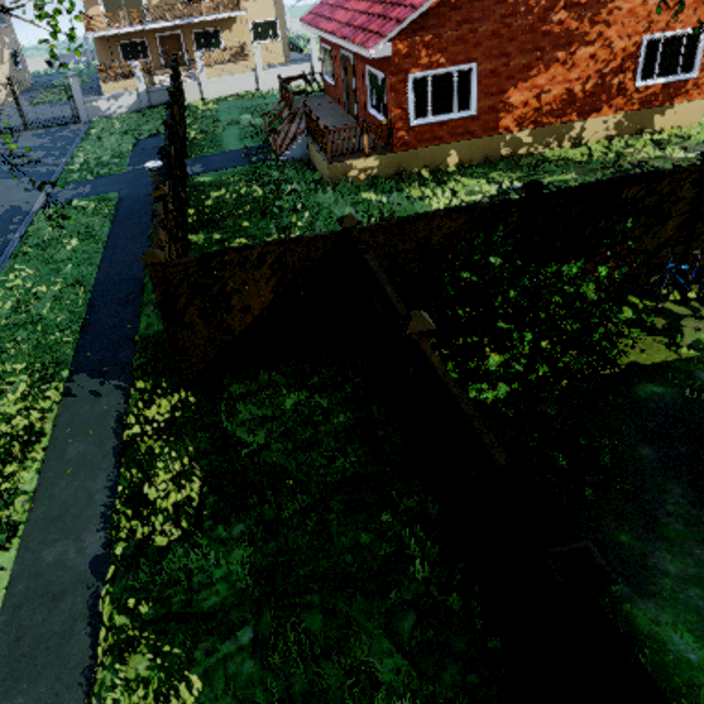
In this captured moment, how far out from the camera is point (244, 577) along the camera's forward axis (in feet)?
22.8

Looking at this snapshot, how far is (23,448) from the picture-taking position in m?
9.09

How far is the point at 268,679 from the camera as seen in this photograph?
5933mm

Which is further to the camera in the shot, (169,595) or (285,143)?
(285,143)

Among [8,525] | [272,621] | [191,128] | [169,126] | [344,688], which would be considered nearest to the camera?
[344,688]

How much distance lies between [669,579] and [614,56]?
1592 centimetres

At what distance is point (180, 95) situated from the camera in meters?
25.6

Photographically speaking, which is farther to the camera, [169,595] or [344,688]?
[169,595]

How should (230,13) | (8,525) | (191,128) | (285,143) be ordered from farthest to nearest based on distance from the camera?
(230,13), (191,128), (285,143), (8,525)

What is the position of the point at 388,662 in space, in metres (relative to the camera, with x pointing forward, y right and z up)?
(6.09, 0.32, -3.02)

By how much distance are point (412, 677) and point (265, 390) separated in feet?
15.6

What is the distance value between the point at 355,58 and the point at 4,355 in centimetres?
1435

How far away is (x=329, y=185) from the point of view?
17267 mm

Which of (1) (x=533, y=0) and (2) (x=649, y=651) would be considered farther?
(1) (x=533, y=0)

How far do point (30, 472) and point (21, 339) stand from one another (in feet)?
14.4

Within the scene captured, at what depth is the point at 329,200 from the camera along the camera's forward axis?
53.9 ft

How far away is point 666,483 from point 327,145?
12.6 metres

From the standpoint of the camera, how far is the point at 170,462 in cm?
850

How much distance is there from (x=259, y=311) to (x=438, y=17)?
10958mm

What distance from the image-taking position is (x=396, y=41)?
15523 millimetres

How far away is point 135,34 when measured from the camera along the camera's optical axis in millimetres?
37087

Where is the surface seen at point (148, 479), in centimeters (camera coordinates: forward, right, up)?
(837, -295, -179)

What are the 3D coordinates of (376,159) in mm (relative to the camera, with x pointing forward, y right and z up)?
(17201, 626, 5726)
